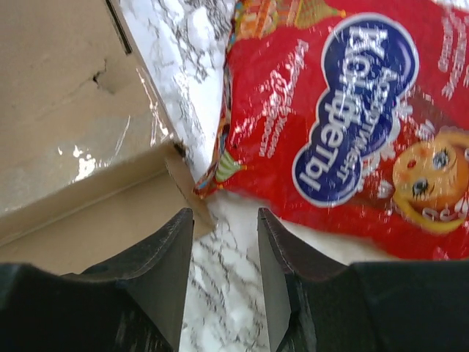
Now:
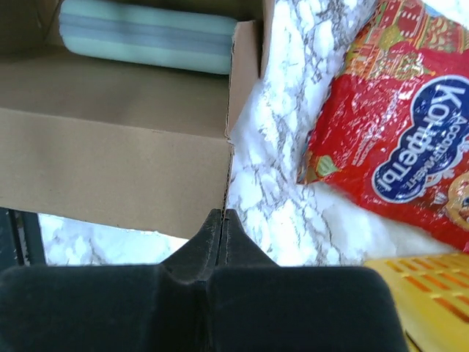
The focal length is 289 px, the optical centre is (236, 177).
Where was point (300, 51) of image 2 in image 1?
[174, 47]
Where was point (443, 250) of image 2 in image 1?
hidden
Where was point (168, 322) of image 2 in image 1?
on the gripper
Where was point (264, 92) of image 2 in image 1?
hidden
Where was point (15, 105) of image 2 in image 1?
out of view
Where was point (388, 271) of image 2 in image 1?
hidden
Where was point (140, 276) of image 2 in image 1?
on the gripper
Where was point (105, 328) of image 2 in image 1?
on the gripper
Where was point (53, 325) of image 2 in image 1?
on the gripper
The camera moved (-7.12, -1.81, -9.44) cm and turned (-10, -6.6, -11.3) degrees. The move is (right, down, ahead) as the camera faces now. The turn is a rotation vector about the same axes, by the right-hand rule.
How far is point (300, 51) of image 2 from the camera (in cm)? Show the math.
Same point in image 1: (174, 47)
Lens distortion: small
Corrected for the turn = (174, 47) rotated by (10, 6.6, 11.3) degrees = (237, -25)
Parallax in y = -25 - 51 = -76 px
Pixels from centre = -25 - 177 = -202 px
Depth = (focal length * move down - pixels from centre * move ahead) / parallax = (289 * (-1.81) - (-202) * (-9.44)) / (-76) = (-523.09 - 1906.88) / (-76) = -2429.97 / (-76) = 32.0 cm
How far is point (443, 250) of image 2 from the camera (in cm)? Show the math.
Same point in image 1: hidden, so can't triangulate
Estimated depth ≈ 31.8 cm
